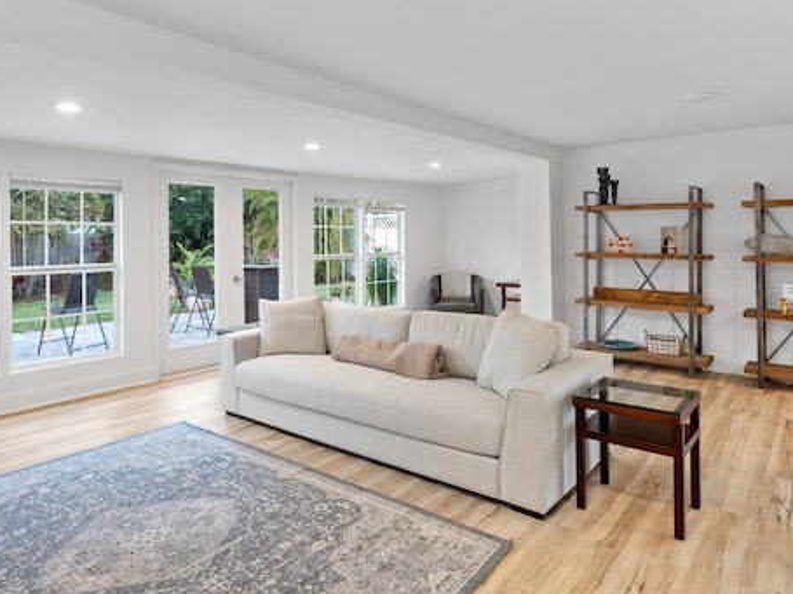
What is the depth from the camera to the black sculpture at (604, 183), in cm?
536.7
